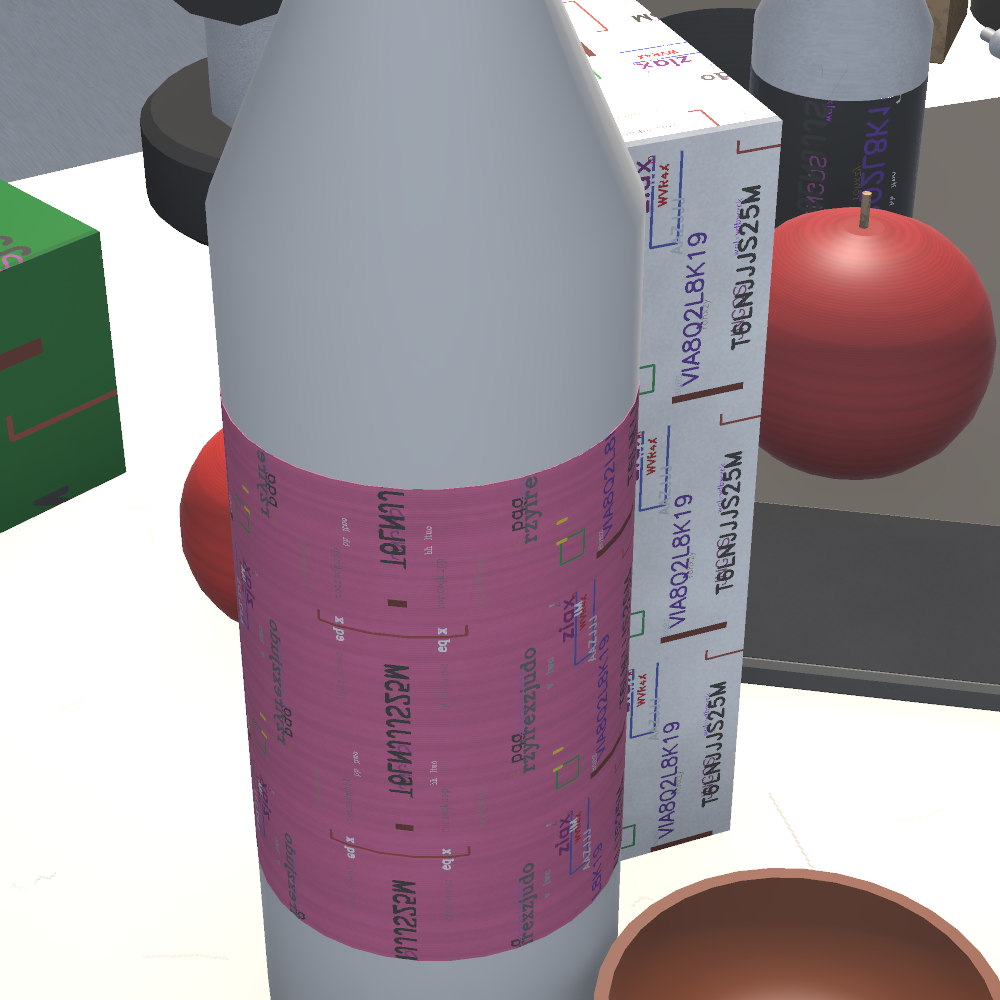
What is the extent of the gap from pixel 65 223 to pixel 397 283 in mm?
281

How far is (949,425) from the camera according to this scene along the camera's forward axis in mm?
620

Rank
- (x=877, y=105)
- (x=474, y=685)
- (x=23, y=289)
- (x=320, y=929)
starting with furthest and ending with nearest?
(x=877, y=105) → (x=23, y=289) → (x=320, y=929) → (x=474, y=685)

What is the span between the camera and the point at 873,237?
24.23 inches

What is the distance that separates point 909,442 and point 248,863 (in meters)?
0.220

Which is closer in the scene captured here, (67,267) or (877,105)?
(67,267)

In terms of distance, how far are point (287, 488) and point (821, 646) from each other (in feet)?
0.724

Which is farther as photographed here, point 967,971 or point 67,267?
point 67,267

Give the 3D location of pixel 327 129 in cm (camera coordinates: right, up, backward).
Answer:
(-2.7, 5.9, -35.6)

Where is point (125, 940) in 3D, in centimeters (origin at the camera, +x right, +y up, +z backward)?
(-8.3, -9.8, -49.9)

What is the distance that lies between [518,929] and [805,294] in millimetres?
233

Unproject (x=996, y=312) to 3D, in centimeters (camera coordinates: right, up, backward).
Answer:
(16.1, 6.1, -73.2)

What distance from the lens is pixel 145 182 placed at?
2.689ft

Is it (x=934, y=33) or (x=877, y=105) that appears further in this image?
(x=934, y=33)

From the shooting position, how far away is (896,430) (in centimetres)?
61.1

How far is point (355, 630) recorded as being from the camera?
0.397m

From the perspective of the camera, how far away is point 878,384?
604mm

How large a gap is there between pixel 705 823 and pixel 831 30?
0.821 feet

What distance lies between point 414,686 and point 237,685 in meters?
0.182

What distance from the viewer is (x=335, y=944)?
0.444 meters

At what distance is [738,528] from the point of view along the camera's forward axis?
479mm

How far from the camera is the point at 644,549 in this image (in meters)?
0.472

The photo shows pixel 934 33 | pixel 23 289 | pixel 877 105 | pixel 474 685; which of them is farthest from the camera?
pixel 934 33
